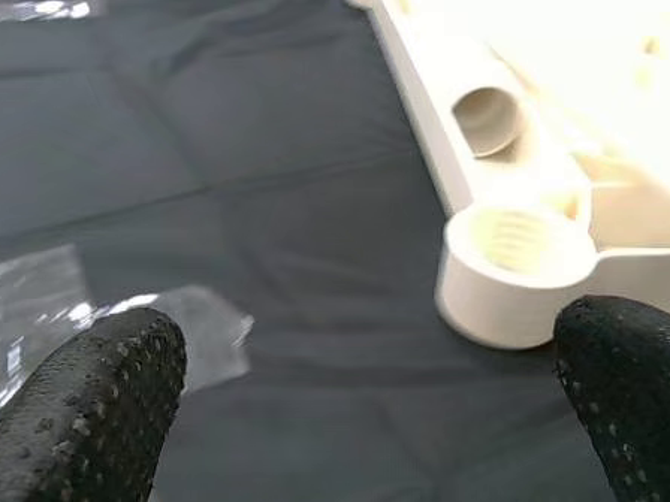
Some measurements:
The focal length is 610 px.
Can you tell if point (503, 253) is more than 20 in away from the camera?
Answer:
No.
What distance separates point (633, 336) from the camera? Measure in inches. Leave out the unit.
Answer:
3.2
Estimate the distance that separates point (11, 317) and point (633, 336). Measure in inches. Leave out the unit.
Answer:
8.1
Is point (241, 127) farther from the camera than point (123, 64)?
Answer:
No.
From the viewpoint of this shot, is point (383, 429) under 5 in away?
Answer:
No.
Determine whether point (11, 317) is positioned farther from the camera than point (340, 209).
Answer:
No.
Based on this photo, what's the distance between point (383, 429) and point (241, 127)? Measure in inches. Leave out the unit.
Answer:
8.4
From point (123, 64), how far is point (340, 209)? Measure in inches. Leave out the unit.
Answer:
8.5
